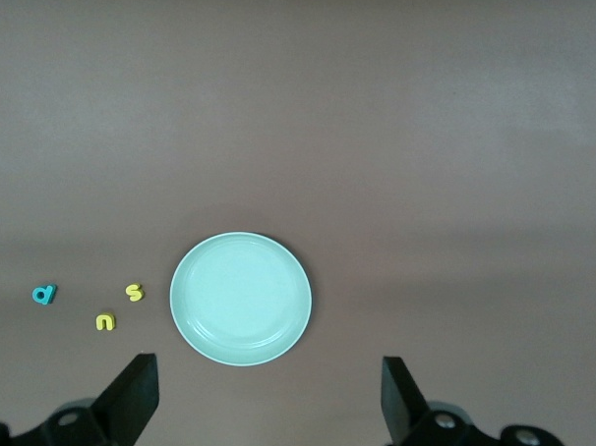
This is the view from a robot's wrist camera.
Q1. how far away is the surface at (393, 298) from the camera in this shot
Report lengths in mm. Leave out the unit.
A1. 558

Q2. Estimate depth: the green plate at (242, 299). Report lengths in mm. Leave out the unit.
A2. 553

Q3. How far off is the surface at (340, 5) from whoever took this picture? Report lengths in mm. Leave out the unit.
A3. 490

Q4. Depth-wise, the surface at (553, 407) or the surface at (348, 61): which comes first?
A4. surface at (348, 61)

